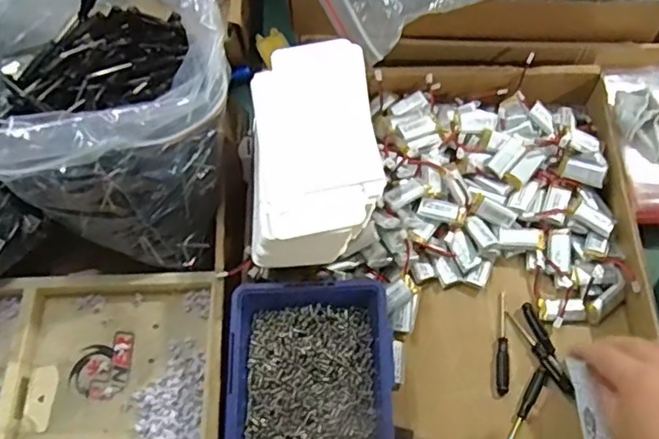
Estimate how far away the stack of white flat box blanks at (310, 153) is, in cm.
49.0
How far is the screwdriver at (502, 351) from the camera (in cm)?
51.6
